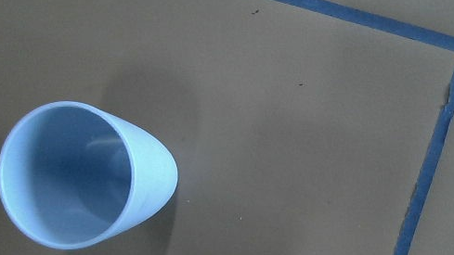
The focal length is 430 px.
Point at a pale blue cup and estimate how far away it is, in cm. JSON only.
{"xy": [83, 174], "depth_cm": 30.7}
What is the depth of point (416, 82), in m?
0.314
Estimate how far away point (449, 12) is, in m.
0.311
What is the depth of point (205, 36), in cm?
32.5
